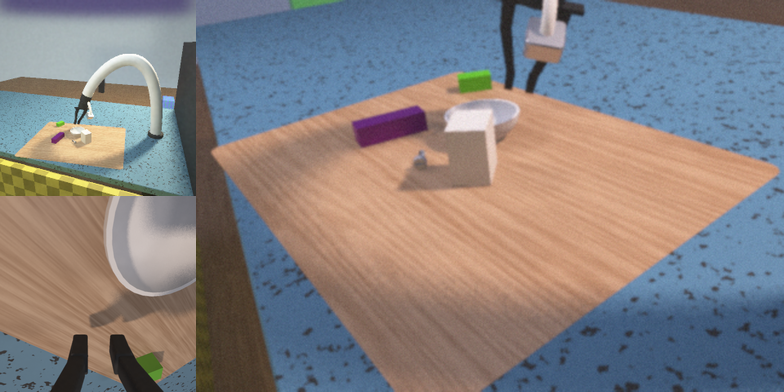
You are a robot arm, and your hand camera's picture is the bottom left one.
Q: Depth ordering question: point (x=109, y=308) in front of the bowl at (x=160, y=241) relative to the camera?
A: no
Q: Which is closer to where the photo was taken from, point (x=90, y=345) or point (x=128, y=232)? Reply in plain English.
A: Of the two, point (x=90, y=345) and point (x=128, y=232), the one nearest the camera is point (x=128, y=232).
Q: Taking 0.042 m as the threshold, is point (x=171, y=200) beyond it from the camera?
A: yes
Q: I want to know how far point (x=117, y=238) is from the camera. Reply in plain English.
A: From the viewpoint of this photo, point (x=117, y=238) is 0.099 m away.
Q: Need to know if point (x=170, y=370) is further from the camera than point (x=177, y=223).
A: yes
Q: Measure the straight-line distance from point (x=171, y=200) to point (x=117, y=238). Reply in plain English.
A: Point (x=171, y=200) and point (x=117, y=238) sit about 0.042 m from each other.
